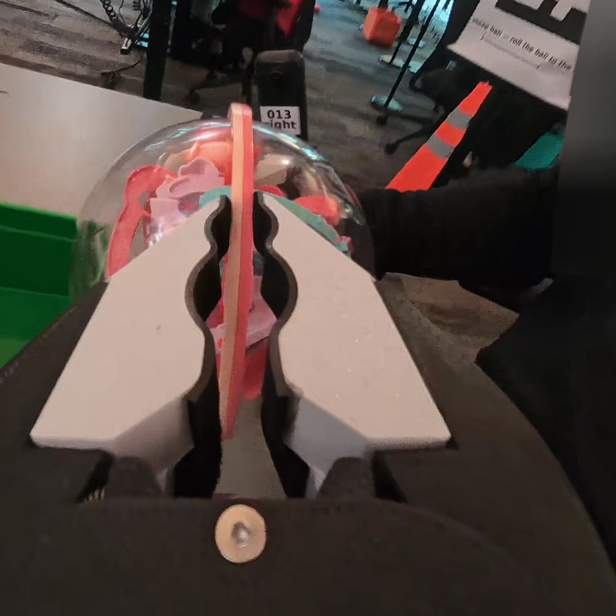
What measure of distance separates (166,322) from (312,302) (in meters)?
0.031

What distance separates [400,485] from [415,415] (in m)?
0.012

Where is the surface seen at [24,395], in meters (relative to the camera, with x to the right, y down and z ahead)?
(-0.047, 0.014, 0.066)

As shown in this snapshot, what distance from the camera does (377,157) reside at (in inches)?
97.63

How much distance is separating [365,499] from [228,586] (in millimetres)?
21

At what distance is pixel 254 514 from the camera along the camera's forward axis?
2.18 inches

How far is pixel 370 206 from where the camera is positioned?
0.457 metres

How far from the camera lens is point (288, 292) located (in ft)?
0.313

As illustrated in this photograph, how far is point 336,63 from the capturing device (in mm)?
3483

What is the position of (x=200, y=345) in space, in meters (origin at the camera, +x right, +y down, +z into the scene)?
(-0.021, 0.007, 0.079)

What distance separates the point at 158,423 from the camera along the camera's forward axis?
6.7cm

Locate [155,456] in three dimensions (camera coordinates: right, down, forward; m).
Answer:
(-0.025, 0.024, 0.069)

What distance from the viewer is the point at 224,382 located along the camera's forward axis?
0.452ft

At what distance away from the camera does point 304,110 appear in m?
0.382

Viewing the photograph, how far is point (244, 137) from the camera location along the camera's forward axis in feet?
0.447

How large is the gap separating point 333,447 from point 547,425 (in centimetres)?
36.3
